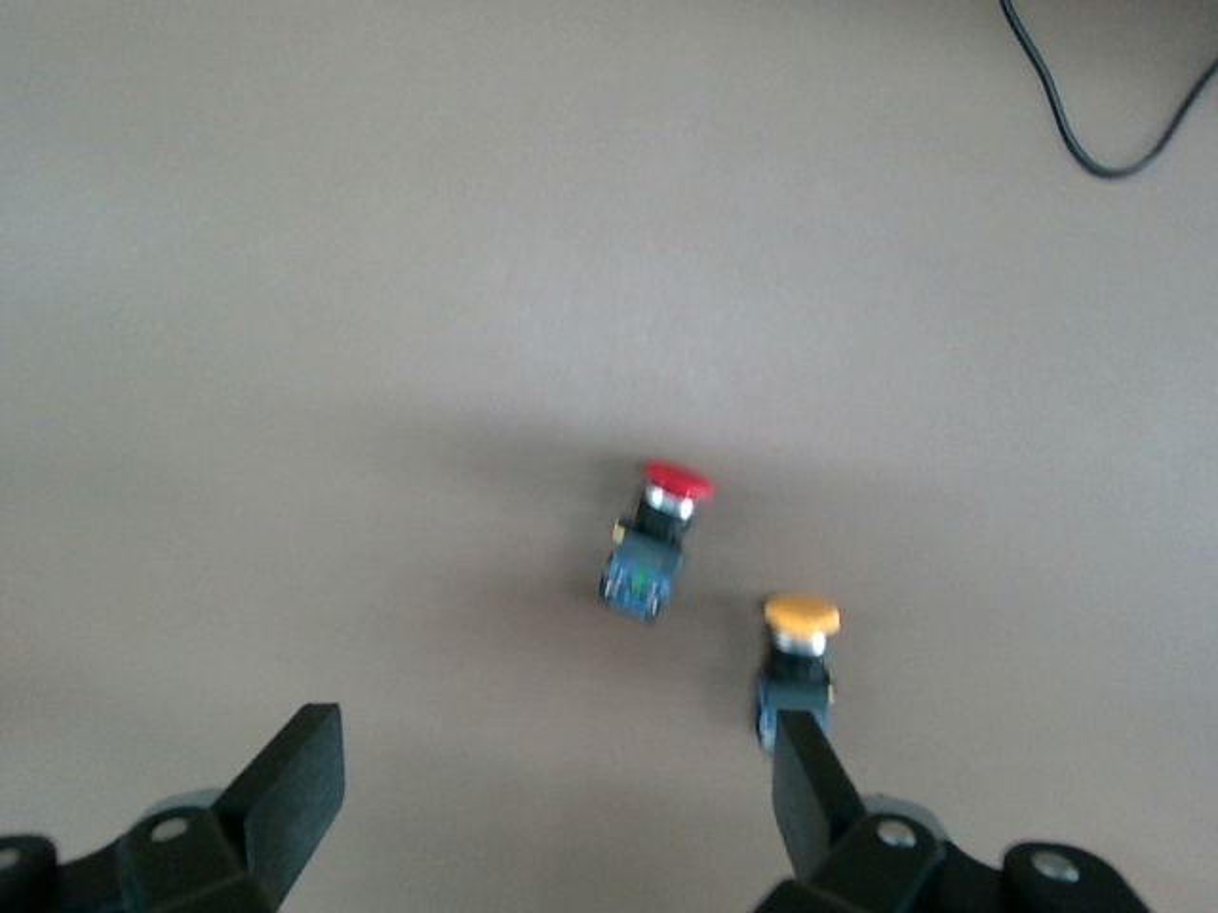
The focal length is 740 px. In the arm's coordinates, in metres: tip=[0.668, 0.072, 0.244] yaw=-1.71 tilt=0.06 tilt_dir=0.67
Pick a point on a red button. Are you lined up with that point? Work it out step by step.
Red button: at (651, 533)
Where the gripper would land: (611, 535)
Gap right in the picture ≈ 0.022 m
Gap up in the picture ≈ 0.004 m
Picture right, in the arm's axes = (cos(yaw), sin(yaw)) = (cos(-1.71), sin(-1.71)) = (-0.139, -0.990)
Picture up, in the arm's axes = (-sin(yaw), cos(yaw)) = (0.990, -0.139)
Move = gap right · picture right + gap up · picture up = 0.022 · (-0.139, -0.990) + 0.004 · (0.990, -0.139) = (0.001, -0.022) m
Target = tip + move = (0.668, 0.072) + (0.001, -0.022) = (0.669, 0.050) m
Distance to move = √(0.001² + (-0.022)²) = 0.022 m
Lined up (within 0.02 m)? 0.022 ≥ 0.02, so no
